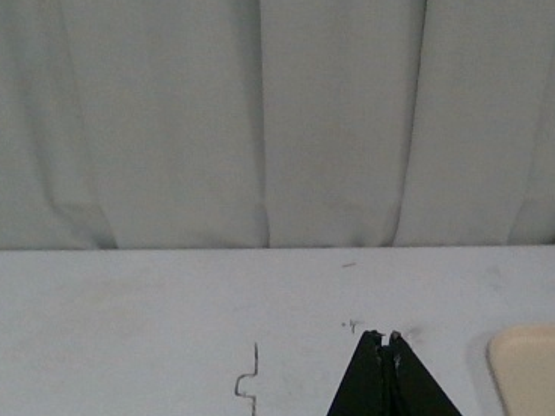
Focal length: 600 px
[request] How far does the camera sit from the surface at column 522, row 213 in meters? Number only.
[reply] 0.545
[request] Given 0.8 m, is the surface at column 65, row 282 nearer the camera than that?
[reply] Yes
[request] What is the distance between the camera and the surface at column 251, row 327 in meters? Number only.
[reply] 0.487
[request] What distance is the surface at column 27, row 195 from the camera at in meters? Number only.
[reply] 0.538
[request] Range to the surface at column 435, row 76 in meters? Number only.
[reply] 0.448
